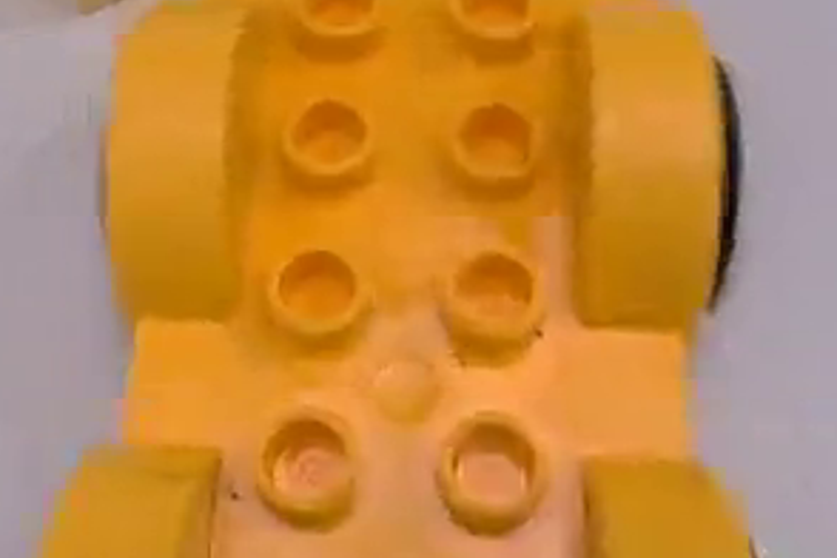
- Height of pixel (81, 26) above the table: 0.0 cm
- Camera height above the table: 11.7 cm
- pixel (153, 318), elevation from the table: 2.3 cm
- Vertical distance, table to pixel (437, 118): 2.4 cm
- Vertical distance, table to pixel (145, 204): 3.1 cm
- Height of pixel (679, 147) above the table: 3.4 cm
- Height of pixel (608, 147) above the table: 3.4 cm
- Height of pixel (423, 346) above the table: 2.4 cm
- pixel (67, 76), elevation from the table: 0.0 cm
